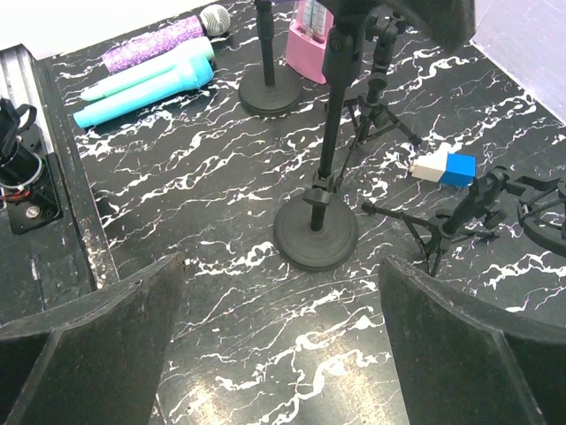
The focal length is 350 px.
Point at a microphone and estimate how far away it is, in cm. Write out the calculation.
Pixel: (193, 73)
Edges: (80, 126), (210, 65)
Apparent span = √((210 − 80)² + (126 − 65)²) = 144 px
Physical span ≈ 23.5 cm
Distance from the camera = focal length × physical span / apparent span = 350 × 23.5 / 144 = 57.1 cm
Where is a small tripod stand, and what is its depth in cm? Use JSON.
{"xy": [374, 112], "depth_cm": 45.2}
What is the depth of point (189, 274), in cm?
46.0
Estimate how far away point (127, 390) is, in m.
0.10
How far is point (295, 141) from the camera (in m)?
0.55
